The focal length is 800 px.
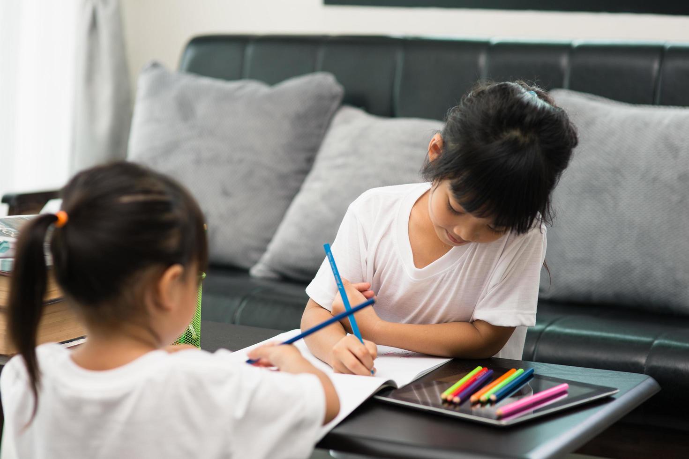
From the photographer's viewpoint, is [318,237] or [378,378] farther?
[318,237]

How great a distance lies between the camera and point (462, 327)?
114 centimetres

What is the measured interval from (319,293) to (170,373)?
1.73 feet

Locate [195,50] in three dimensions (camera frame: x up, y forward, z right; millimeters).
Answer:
(608, 2734, -506)

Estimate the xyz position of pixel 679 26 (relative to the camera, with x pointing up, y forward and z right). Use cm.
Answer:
(59, 235, 98)

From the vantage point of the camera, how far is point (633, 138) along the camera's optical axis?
197cm

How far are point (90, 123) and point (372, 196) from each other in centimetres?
198

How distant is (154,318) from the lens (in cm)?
77

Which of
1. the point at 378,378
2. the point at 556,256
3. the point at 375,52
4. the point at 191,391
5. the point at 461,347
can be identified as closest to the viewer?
the point at 191,391

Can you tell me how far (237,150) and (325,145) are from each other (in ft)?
0.86

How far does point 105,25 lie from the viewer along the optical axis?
2994mm

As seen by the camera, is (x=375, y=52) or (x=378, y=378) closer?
(x=378, y=378)

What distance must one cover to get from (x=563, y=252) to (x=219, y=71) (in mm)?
1312

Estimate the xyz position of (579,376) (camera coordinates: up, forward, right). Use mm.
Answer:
(-186, 1018, 298)

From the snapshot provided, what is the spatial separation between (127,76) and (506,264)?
2.30 m

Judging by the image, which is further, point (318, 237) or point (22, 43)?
point (22, 43)

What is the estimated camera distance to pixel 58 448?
2.44ft

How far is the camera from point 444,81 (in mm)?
2371

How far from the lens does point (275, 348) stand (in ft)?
3.02

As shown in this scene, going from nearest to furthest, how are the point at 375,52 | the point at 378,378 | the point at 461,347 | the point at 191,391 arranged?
the point at 191,391 → the point at 378,378 → the point at 461,347 → the point at 375,52

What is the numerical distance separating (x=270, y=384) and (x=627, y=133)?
151 cm

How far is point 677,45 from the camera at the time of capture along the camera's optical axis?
7.02 feet

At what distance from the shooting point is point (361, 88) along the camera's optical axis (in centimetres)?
250
